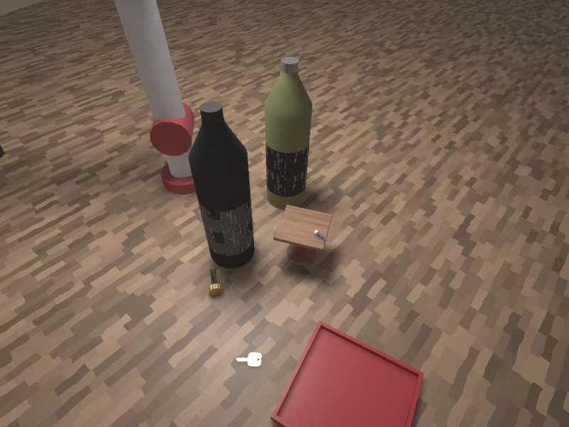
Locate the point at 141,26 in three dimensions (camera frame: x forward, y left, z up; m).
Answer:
(0.546, 0.231, 0.302)

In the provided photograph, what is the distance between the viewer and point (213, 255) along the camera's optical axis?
639 mm

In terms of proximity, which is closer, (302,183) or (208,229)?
(208,229)

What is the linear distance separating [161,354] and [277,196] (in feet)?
1.23

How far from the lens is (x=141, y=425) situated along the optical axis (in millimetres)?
462

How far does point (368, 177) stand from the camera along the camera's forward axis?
840 millimetres

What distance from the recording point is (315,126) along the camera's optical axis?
100.1 cm

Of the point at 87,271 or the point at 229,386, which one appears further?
the point at 87,271

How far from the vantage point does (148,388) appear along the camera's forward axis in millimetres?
494

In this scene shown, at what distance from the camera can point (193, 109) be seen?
1058 millimetres

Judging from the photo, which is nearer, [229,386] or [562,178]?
[229,386]

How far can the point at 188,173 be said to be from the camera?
2.530 feet

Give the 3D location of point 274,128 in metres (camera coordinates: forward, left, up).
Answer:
(0.616, 0.019, 0.155)

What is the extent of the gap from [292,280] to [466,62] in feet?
4.12

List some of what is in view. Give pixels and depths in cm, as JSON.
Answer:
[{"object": "key", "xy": [252, 359], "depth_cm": 52.3}, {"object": "bolt", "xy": [215, 286], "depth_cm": 58.9}, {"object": "bottle", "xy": [287, 137], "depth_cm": 62.0}, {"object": "tray", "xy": [347, 386], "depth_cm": 49.9}]

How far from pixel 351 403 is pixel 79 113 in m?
1.07

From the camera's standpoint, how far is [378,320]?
575 millimetres

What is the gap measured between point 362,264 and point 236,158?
0.33m
